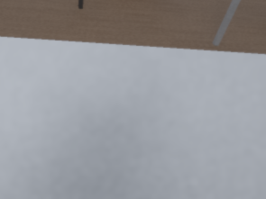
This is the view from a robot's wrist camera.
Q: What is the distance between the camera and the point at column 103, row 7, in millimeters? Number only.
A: 2499
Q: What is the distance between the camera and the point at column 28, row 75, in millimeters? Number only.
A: 310
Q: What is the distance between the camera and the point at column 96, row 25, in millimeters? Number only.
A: 2241
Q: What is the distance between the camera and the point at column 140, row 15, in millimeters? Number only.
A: 2523
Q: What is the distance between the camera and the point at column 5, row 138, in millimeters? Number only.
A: 240
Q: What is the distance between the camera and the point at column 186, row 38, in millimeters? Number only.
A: 2375
